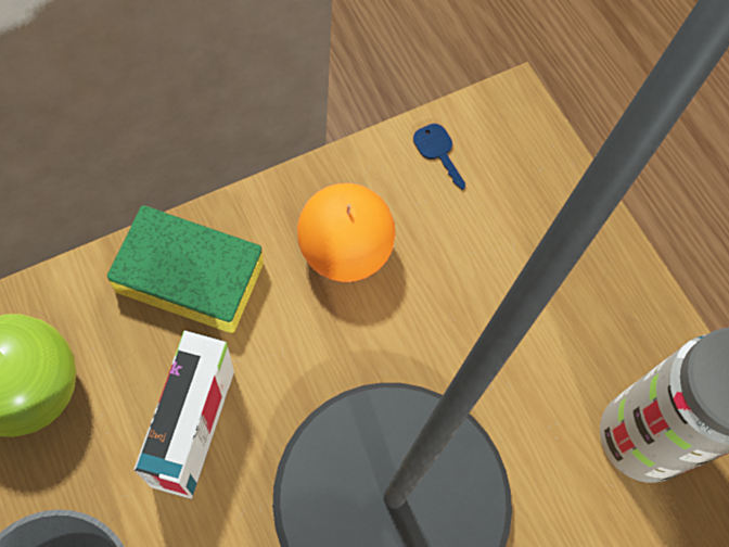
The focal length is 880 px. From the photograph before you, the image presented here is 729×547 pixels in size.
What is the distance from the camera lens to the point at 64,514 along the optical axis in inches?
18.82

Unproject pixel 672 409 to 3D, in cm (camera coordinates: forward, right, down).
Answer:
(49.0, 17.0, 7.5)

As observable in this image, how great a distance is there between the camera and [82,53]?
3.299 feet

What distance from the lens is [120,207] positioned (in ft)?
4.39

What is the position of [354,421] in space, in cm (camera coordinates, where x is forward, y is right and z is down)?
(58.4, -0.7, 9.8)

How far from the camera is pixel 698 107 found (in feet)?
5.40

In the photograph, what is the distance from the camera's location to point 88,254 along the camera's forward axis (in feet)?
2.09

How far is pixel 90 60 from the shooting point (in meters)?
1.02

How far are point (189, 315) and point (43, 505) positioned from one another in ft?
0.51

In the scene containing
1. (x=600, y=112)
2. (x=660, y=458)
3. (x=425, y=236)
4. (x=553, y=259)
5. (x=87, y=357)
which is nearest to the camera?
(x=553, y=259)

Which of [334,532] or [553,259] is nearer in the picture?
[553,259]

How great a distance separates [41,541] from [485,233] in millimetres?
367

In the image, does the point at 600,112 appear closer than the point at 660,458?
No

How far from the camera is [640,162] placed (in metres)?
0.26

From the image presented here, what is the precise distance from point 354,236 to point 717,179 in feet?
3.92

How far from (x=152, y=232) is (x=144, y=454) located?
0.17m

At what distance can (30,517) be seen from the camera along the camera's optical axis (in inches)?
18.76
